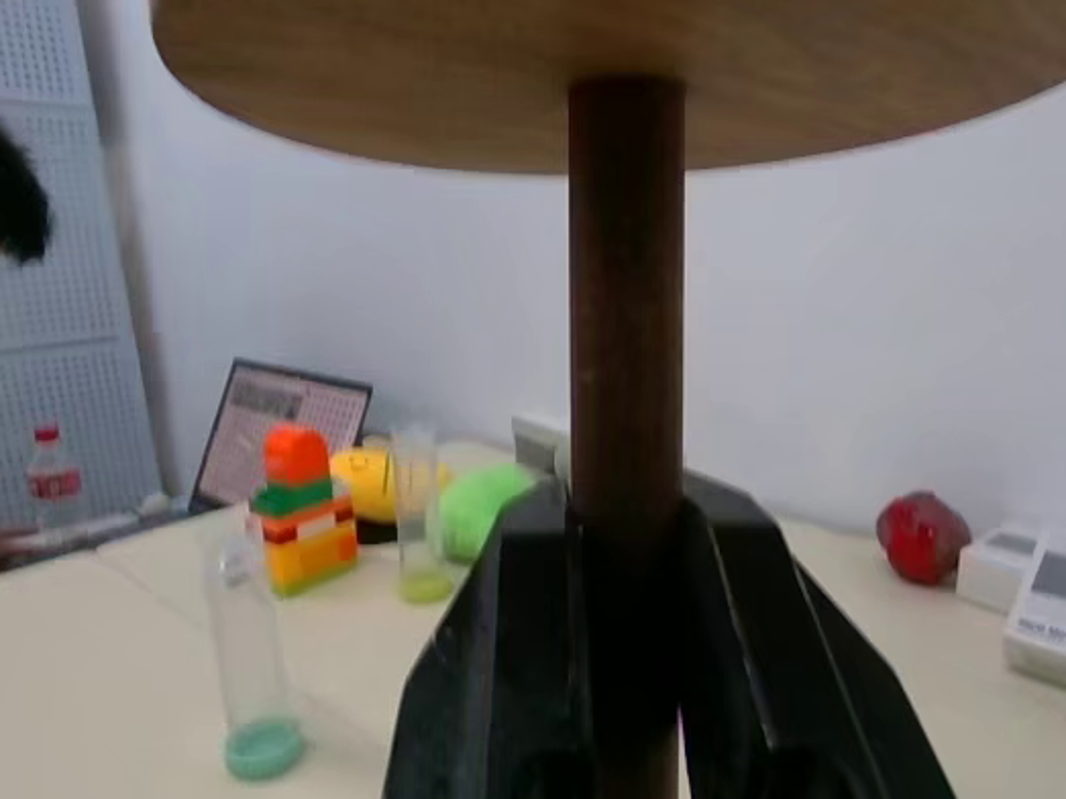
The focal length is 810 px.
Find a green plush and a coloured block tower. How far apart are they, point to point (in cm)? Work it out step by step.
Green plush: pixel (473, 500), depth ≈ 59.6 cm
Coloured block tower: pixel (306, 520), depth ≈ 56.6 cm
Gap across the image ≈ 11.6 cm
Depth gap = 59.6 - 56.6 = 3.0 cm
Distance = √(gap across the image² + depth gap²) = √(11.6² + 3.0²) = 12.0 cm
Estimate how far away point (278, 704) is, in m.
0.377
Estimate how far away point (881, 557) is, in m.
0.575
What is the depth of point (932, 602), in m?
0.513
